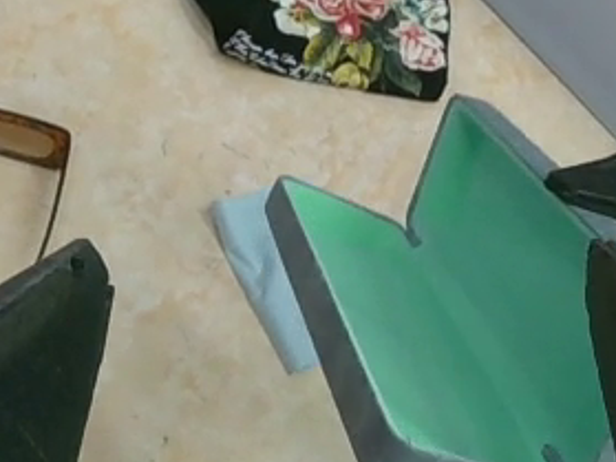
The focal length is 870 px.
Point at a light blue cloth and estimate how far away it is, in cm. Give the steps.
Pixel: (250, 250)
Endpoints: (238, 197), (287, 369)
Size in the image = √((287 − 238)² + (369 − 197)²) = 179 px
Physical size ≈ 13.3 cm
Distance = focal length × physical size / size in the image = 870 × 13.3 / 179 = 64.6 cm
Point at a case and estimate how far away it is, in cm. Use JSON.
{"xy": [442, 284], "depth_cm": 33.9}
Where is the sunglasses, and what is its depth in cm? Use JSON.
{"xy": [18, 138], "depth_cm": 57.2}
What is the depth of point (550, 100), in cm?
86.9
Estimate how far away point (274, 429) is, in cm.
55.8
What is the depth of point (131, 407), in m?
0.529
